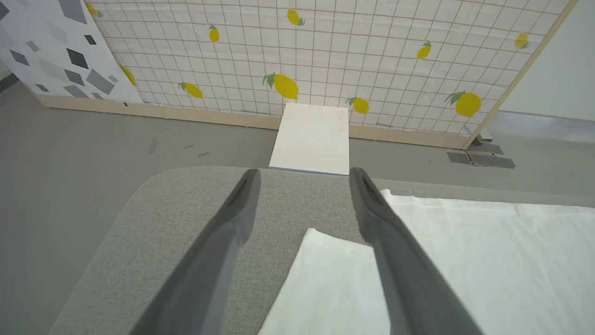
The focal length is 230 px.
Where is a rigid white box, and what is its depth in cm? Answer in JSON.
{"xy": [314, 139], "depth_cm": 70.0}
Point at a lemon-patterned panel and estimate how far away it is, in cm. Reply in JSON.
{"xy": [325, 56], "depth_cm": 67.4}
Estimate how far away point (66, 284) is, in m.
0.574
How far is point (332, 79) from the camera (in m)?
0.727
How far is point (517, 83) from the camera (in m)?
0.644
